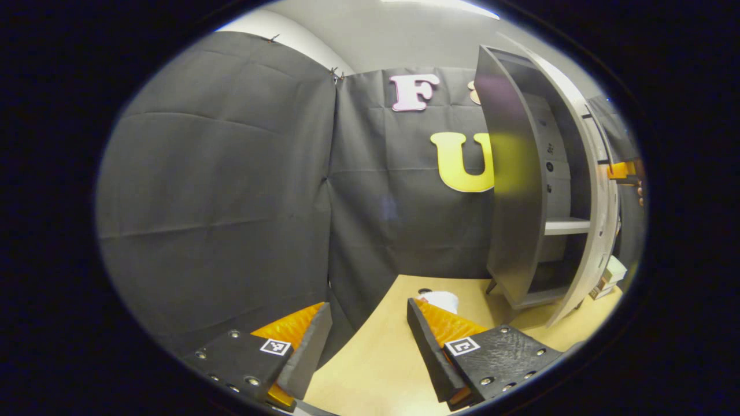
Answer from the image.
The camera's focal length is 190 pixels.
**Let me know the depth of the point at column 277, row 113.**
65.6 centimetres

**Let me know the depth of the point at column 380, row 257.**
86.2 centimetres

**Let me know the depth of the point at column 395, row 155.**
84.0 centimetres

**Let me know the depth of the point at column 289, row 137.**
72.2 centimetres

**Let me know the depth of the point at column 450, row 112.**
77.3 centimetres

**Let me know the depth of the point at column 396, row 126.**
85.7 centimetres

